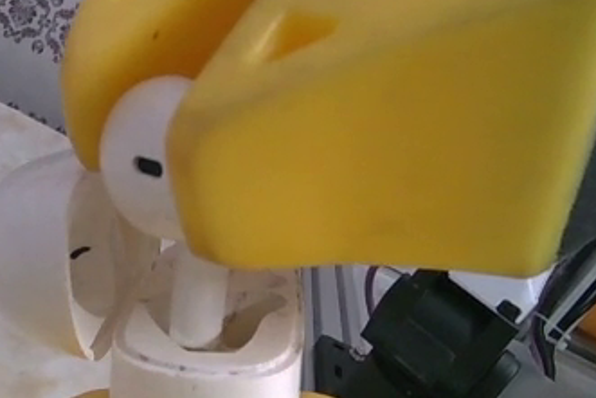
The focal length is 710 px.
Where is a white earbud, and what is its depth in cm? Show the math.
Position in the image: (134, 161)
Edge pixels: (139, 228), (146, 82)
Apparent size = sqrt((146 - 139)^2 + (228 - 82)^2) = 146 px
Actual size: about 1.4 cm
Depth = focal length * actual size / apparent size = 710 * 1.4 / 146 = 6.8 cm
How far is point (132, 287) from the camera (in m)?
0.086
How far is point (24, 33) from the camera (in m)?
0.757
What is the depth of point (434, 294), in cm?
43.2
